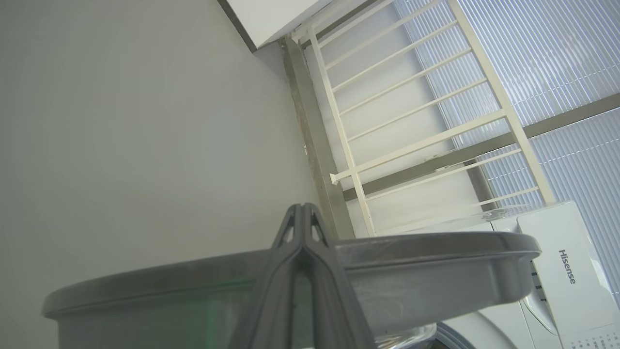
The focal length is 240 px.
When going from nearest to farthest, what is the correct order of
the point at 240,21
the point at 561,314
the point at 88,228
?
the point at 561,314 → the point at 88,228 → the point at 240,21

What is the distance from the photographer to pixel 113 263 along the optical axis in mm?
469

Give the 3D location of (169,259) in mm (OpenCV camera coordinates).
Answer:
(-333, 214, 560)

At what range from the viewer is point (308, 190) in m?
1.219

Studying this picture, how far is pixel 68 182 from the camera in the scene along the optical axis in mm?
448

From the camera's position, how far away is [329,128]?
1333 mm

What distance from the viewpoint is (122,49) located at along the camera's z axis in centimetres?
62.4

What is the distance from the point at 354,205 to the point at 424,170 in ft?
1.200

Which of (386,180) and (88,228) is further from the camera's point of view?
(386,180)

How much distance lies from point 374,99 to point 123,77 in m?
0.979

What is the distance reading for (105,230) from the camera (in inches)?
18.75

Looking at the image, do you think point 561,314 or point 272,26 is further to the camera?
point 272,26

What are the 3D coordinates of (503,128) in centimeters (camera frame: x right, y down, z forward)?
(77.1, -16.7, 91.0)

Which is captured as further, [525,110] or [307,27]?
[307,27]

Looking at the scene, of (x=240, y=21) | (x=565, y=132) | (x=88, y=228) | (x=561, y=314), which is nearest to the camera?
(x=561, y=314)

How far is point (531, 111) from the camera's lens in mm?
913

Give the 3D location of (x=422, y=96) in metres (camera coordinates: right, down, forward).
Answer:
(0.504, -0.329, 1.039)

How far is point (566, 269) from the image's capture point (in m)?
0.315

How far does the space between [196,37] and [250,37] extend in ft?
1.049

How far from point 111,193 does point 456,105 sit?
1.259 m

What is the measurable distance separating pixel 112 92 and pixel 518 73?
144.2 cm

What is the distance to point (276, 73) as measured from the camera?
4.400ft

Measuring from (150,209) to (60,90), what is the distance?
31.8cm
